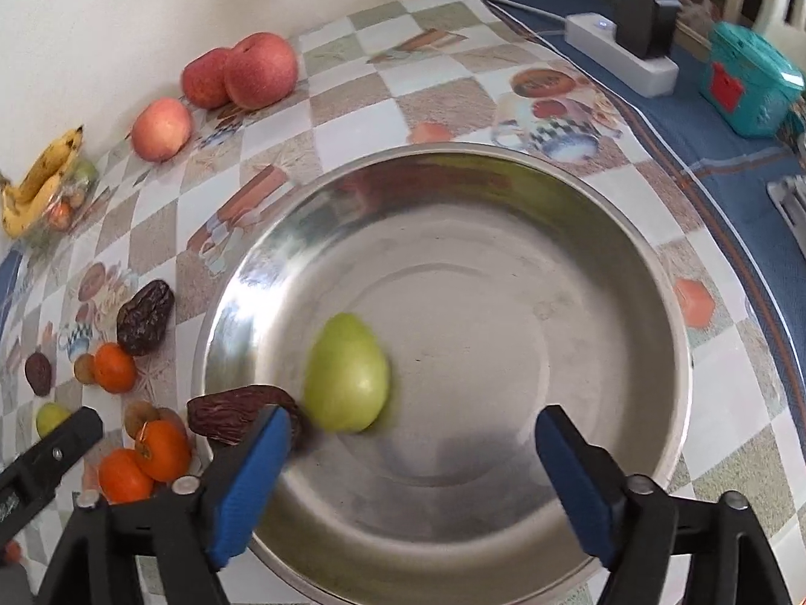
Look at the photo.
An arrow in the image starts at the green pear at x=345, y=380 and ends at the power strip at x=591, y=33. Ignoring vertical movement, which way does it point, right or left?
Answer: right
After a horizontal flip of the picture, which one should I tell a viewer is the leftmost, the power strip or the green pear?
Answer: the power strip
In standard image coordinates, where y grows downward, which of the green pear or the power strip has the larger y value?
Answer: the green pear
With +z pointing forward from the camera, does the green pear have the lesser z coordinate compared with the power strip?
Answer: yes
